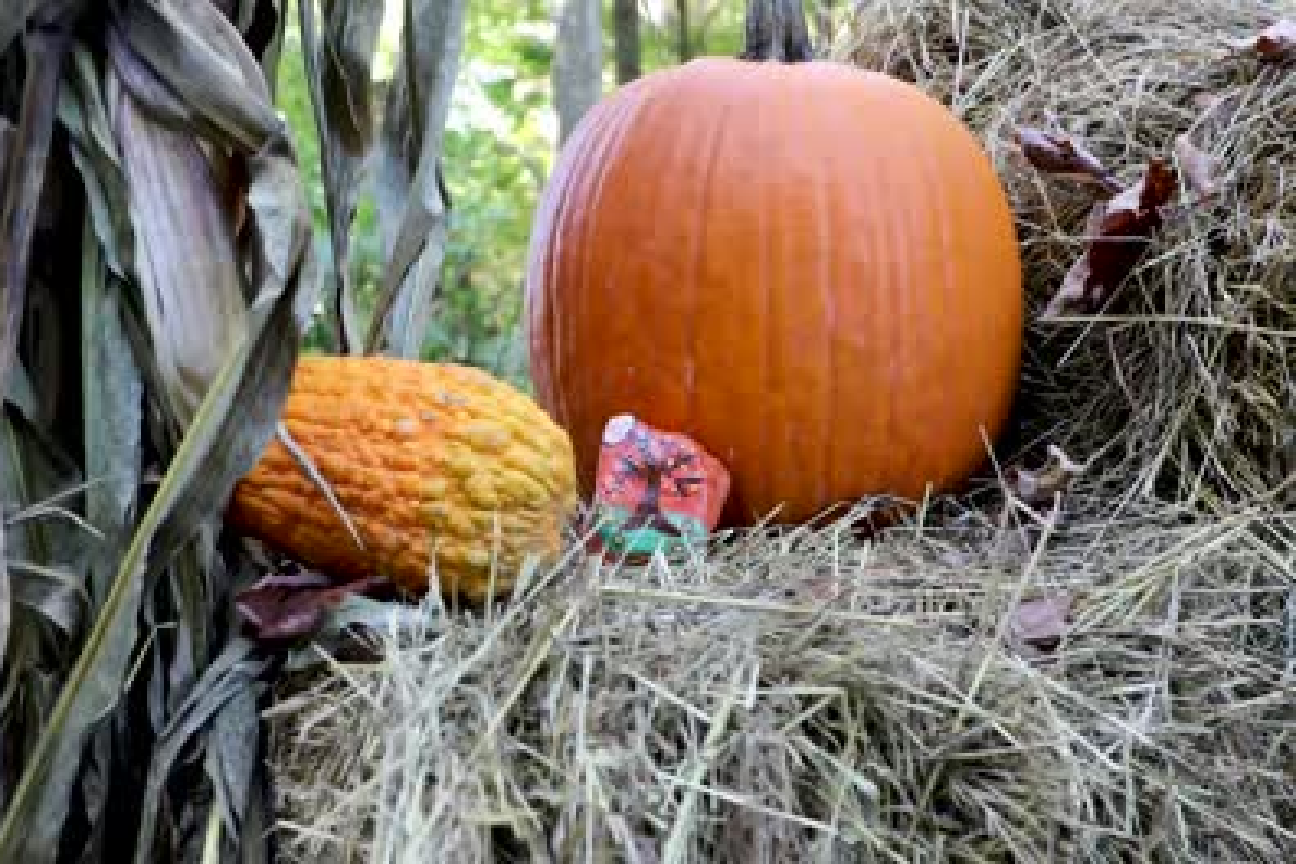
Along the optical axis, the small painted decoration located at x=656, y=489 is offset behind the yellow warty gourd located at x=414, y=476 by 0.20 meters.
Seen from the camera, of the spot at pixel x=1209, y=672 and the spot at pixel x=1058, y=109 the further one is the spot at pixel x=1058, y=109.
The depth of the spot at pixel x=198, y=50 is 1.21 meters.
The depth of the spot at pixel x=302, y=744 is 1.20 meters.
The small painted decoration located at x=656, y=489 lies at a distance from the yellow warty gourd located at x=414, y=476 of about 0.25 meters.
